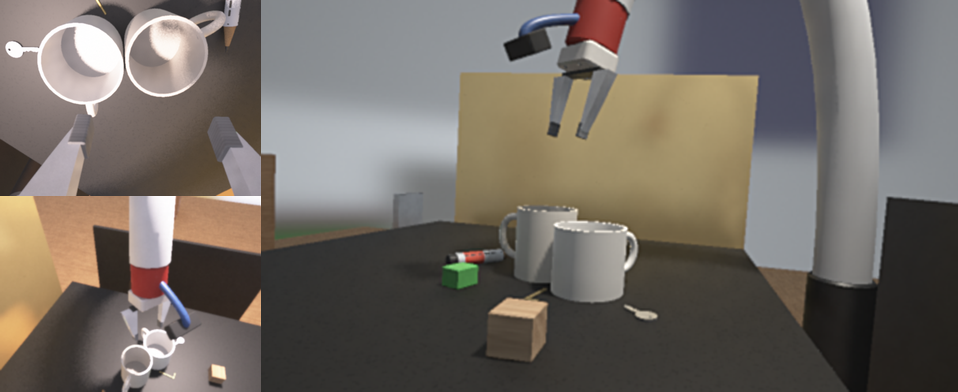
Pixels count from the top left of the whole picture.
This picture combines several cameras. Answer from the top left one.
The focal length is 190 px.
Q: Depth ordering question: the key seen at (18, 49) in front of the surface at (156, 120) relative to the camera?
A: Yes.
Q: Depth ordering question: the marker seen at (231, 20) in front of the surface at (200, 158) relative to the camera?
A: Yes.
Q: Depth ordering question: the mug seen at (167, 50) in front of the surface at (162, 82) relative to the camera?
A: No.
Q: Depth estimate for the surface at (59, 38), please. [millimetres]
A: It's 252 millimetres away.
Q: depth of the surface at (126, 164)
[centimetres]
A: I'd estimate 39.6 centimetres.
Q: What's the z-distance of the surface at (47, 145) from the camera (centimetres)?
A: The camera is 36.2 centimetres from the surface at (47, 145).
